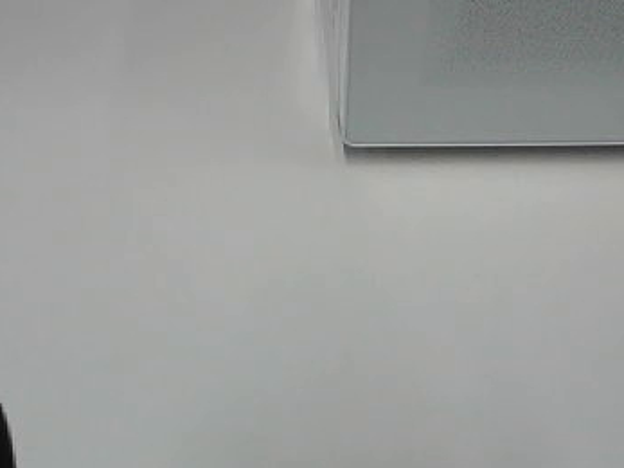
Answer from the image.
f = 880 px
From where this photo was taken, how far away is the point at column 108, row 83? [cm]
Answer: 55.6
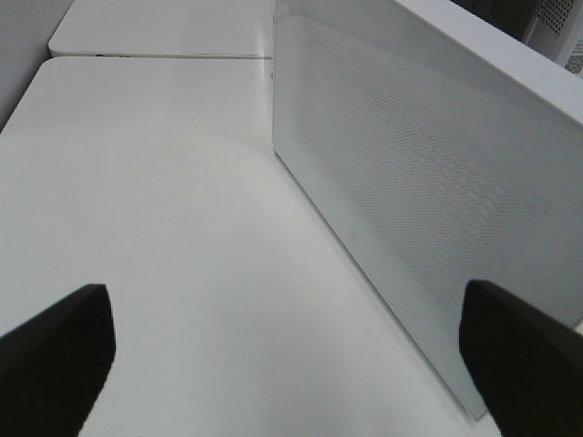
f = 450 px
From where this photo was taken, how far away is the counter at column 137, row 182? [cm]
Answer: 47.9
